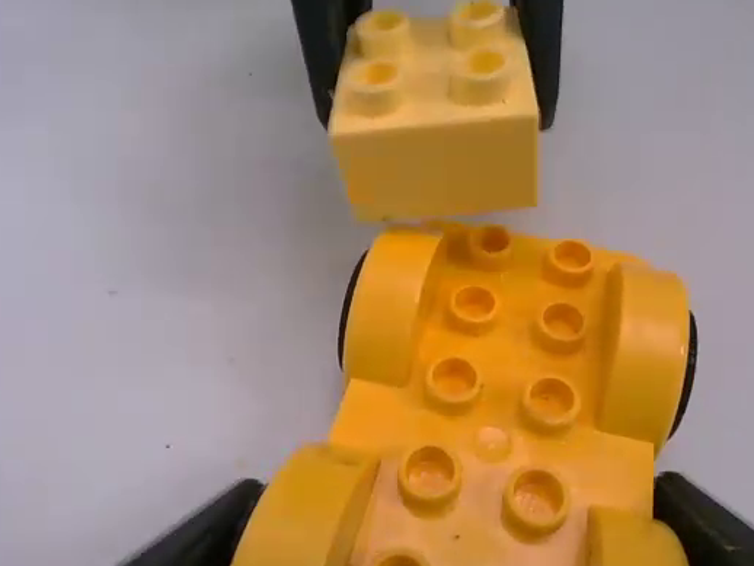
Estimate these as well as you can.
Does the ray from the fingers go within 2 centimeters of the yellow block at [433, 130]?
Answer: No
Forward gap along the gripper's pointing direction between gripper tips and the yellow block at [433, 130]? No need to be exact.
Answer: About 2 centimeters
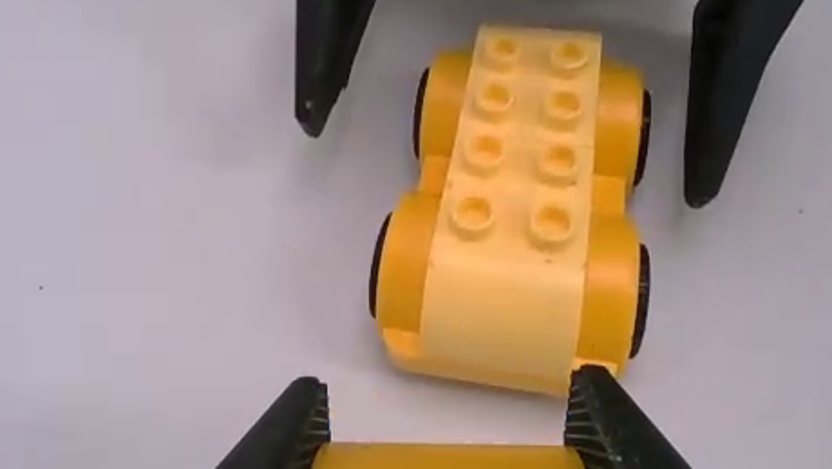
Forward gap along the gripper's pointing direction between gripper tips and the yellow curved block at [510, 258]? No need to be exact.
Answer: About 5 centimeters
